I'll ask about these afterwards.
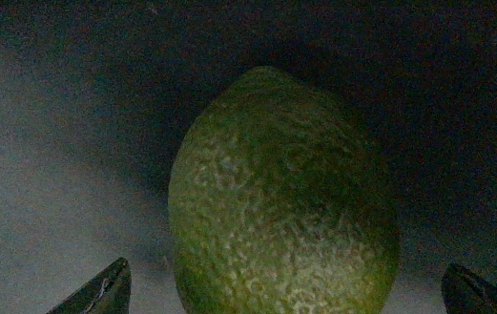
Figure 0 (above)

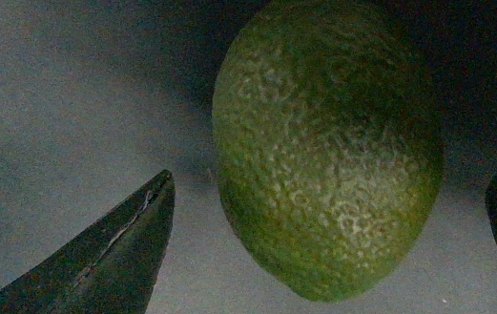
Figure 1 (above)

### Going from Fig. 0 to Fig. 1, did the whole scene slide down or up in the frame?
up

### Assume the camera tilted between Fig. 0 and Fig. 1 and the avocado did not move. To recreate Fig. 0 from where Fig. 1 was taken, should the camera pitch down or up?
up

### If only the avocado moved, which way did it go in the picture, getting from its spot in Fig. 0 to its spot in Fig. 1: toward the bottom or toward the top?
toward the top

